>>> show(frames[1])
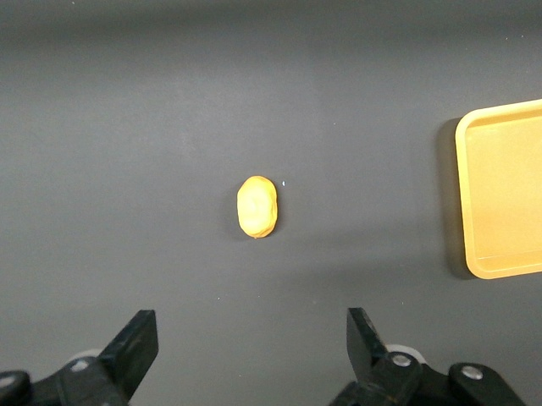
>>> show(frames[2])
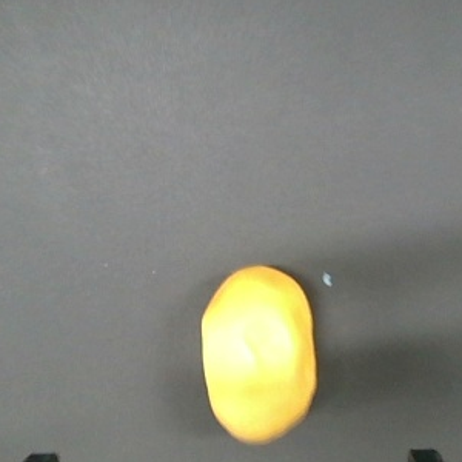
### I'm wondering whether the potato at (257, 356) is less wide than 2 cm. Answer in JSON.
{"estimate": false}

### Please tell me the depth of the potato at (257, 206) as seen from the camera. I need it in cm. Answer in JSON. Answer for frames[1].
{"estimate_cm": 47.5}

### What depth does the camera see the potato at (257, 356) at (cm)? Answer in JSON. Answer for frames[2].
{"estimate_cm": 29.6}

